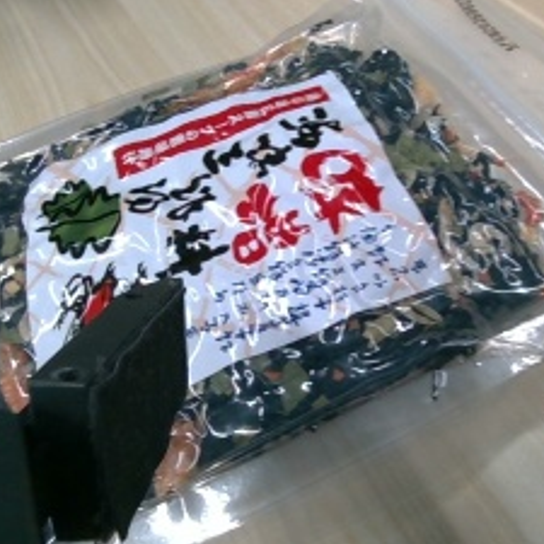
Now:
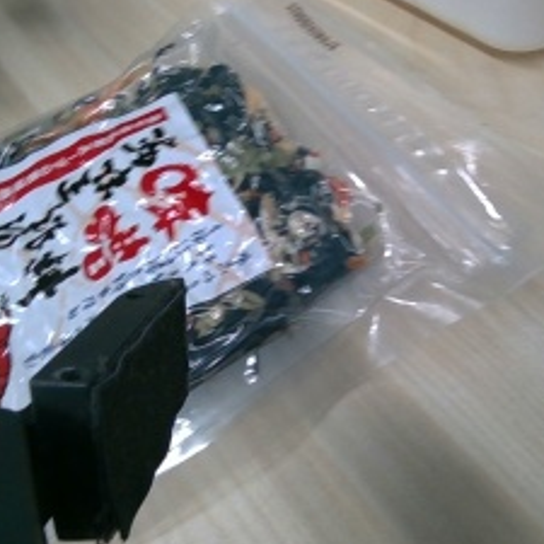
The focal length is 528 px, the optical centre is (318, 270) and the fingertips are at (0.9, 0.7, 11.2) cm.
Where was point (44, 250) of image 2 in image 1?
[190, 222]
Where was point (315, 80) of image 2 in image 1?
[492, 83]
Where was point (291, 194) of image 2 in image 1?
[472, 203]
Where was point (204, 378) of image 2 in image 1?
[374, 395]
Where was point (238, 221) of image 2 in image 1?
[413, 224]
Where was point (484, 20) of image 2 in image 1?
out of view
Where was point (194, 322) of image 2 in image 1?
[362, 330]
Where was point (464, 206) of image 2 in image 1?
out of view
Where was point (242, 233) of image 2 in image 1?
[418, 238]
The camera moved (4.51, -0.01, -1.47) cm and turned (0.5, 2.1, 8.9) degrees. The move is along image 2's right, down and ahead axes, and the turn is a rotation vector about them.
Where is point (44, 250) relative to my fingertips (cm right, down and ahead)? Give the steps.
Same point in image 1: (190, 222)
Lens distortion: small
Corrected for the turn = (190, 222) rotated by (-0.5, -2.1, -8.9) degrees = (164, 248)
Disparity in x = 164 - 44 = 120 px
Pixels from centre = 164 - 318 = -154 px
Depth = (focal length * move right - pixels from centre * move ahead) / disparity = (528 * 4.51 - (-154) * (-1.47)) / 120 = (2381.28 - 226.38) / 120 = 2154.9 / 120 = 18.0 cm
Right of the camera = (x - centre x) * depth / focal length = (44 - 318) * 18.0 / 528 = -9.3 cm
Down from the camera = (y - centre y) * depth / focal length = (250 - 270) * 18.0 / 528 = -0.7 cm
Offset = (right, down, depth) - fingertips = (-9.3, -0.7, 18.0) - (0.9, 0.7, 11.2) = (-10.2, -1.4, 6.8) cm
Would the fingertips close on that exact spot? no
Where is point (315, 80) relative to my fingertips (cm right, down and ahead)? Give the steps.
Same point in image 1: (492, 83)
Lens distortion: small
Corrected for the turn = (492, 83) rotated by (-0.5, -2.1, -8.9) degrees = (440, 67)
Disparity in x = 440 - 315 = 125 px
Pixels from centre = 440 - 318 = 122 px
Depth = (focal length * move right - pixels from centre * move ahead) / disparity = (528 * 4.51 - 122 * (-1.47)) / 125 = (2381.28 - (-179.34)) / 125 = 2560.62 / 125 = 20.5 cm
Right of the camera = (x - centre x) * depth / focal length = (315 - 318) * 20.5 / 528 = -0.1 cm
Down from the camera = (y - centre y) * depth / focal length = (80 - 270) * 20.5 / 528 = -7.4 cm
Offset = (right, down, depth) - fingertips = (-0.1, -7.4, 20.5) - (0.9, 0.7, 11.2) = (-1.0, -8.1, 9.3) cm
Would the fingertips close on that exact spot? no
